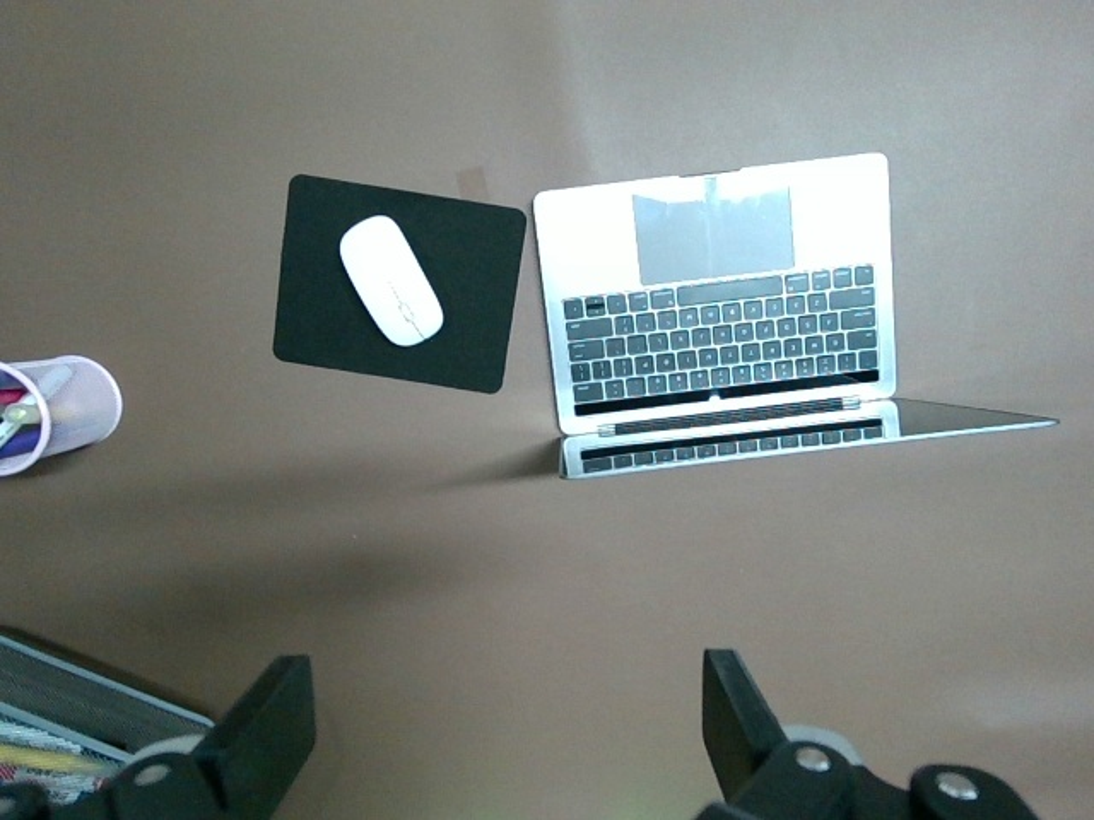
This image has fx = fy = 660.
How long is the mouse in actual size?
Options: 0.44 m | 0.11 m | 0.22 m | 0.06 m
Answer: 0.11 m
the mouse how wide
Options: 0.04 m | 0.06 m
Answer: 0.06 m
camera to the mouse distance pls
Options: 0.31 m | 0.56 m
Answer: 0.56 m
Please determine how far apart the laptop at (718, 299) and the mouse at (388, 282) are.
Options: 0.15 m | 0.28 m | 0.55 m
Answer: 0.28 m
